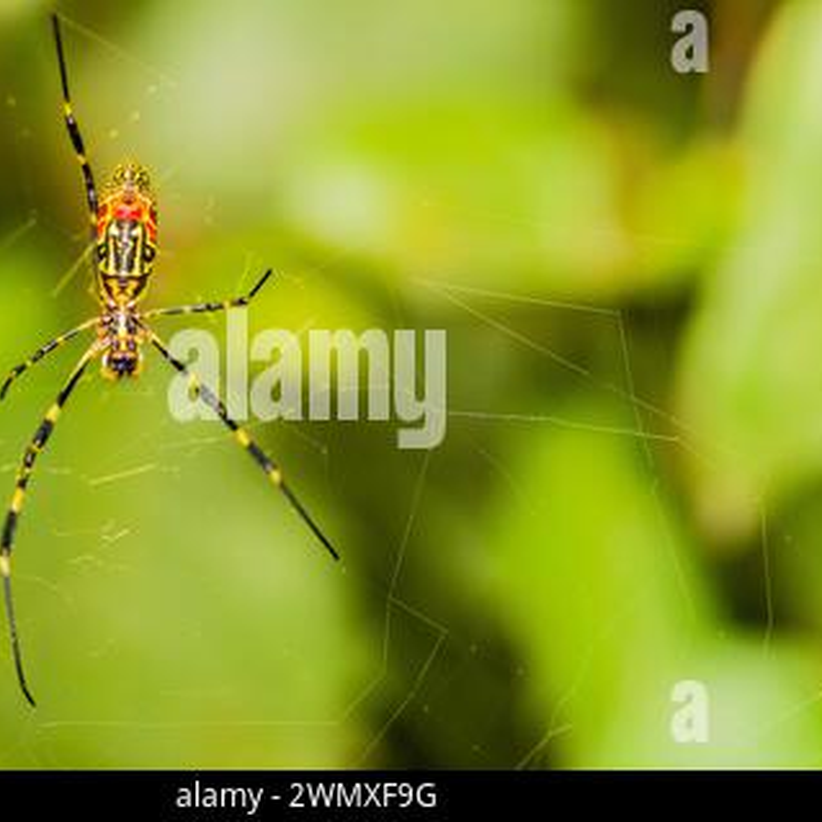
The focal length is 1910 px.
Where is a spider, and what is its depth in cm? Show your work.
Location: (122, 331)
Edge pixels: (34, 702), (55, 16)
Size in pixels = √((55 − 34)² + (702 − 16)²) = 686 px
True size ≈ 6.9 cm
Distance = focal length × true size / size in pixels = 1910 × 6.9 / 686 = 19.2 cm
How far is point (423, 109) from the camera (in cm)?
17.8
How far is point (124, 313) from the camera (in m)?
0.20
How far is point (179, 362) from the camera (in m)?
0.20
